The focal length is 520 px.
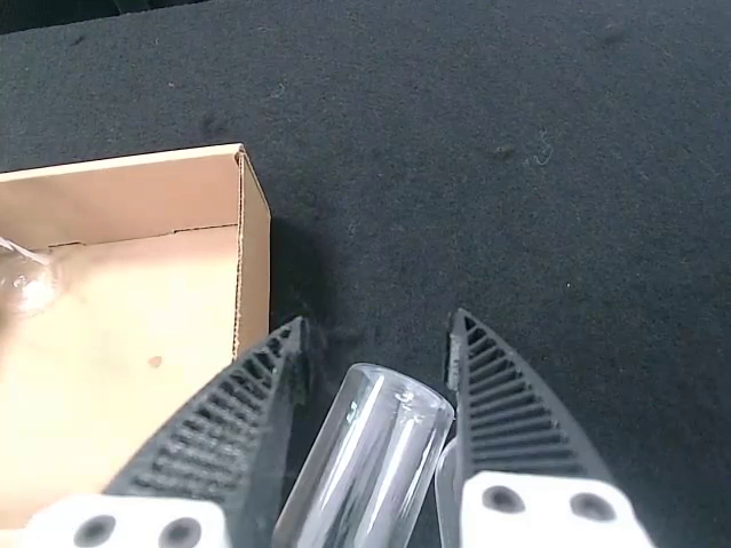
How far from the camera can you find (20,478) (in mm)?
212

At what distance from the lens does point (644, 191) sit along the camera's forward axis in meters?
0.244

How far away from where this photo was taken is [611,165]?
25.3cm

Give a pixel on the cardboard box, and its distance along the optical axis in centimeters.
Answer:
(253, 227), 22.4 centimeters

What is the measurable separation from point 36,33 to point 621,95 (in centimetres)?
39.1

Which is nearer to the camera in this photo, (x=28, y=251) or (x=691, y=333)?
(x=691, y=333)

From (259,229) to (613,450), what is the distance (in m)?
0.169

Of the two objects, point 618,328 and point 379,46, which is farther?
point 379,46

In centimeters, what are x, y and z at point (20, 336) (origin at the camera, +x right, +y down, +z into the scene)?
(-16.3, 3.0, 24.4)

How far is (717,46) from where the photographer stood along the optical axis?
0.280 m

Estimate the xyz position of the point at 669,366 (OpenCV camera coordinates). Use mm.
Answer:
(119, 36, 205)

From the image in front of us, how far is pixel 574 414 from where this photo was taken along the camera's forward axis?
0.201 meters

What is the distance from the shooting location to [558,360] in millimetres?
211

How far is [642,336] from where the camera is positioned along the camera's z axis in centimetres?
21.2

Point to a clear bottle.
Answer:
(372, 455)

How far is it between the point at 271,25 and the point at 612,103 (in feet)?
0.700

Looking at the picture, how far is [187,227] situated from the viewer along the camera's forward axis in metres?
0.262

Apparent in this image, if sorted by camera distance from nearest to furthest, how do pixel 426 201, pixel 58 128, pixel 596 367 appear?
pixel 596 367 → pixel 426 201 → pixel 58 128

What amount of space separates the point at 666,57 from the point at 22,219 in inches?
13.40
